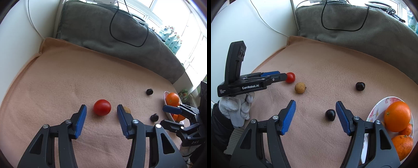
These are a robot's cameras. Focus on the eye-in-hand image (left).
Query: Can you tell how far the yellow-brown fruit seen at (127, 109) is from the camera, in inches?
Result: 6.0 in
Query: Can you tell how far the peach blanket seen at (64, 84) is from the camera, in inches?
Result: 6.4 in
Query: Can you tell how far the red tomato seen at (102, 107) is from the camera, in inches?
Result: 5.3 in
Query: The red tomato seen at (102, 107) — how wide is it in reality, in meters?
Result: 0.034 m
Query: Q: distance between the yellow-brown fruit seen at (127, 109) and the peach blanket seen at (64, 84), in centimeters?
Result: 14.5 cm
